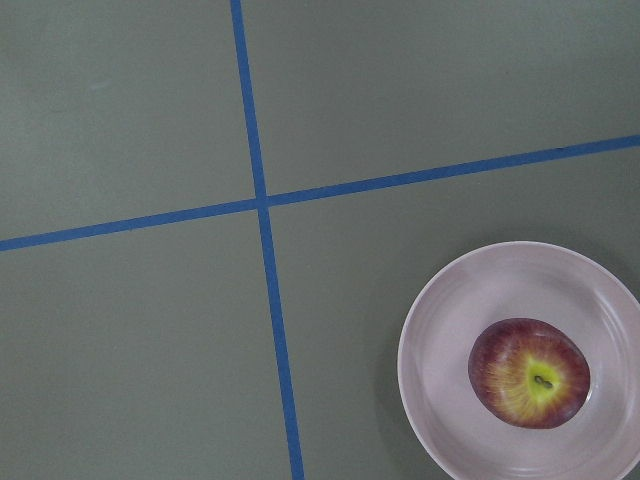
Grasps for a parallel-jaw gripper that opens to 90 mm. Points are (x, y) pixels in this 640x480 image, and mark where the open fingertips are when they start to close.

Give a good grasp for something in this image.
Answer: [[504, 429], [538, 312]]

